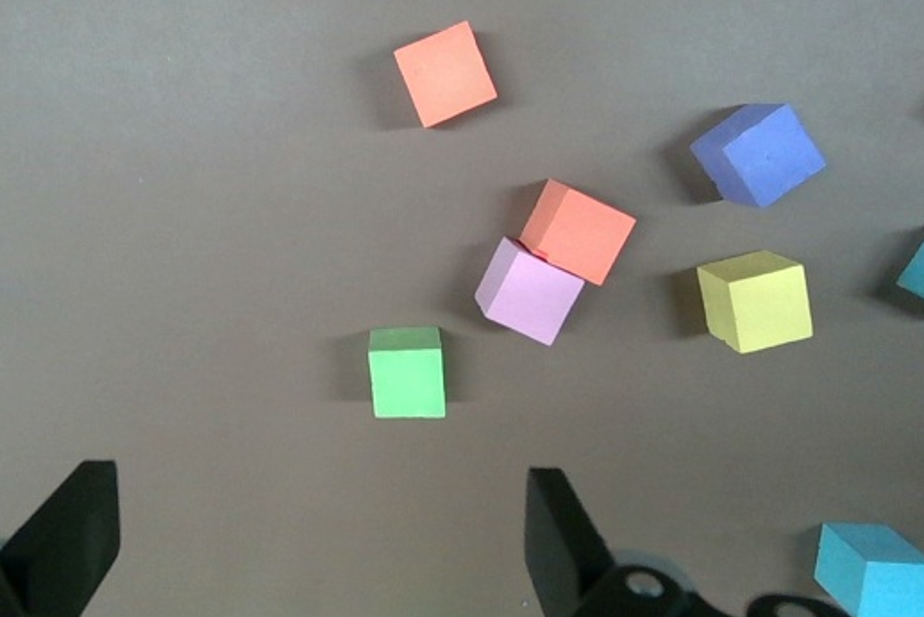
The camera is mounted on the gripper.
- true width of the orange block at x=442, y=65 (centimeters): 5.8
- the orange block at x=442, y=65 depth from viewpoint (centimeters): 52.4
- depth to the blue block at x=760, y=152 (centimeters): 52.8
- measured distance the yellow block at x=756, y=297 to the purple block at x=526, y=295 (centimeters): 18.3
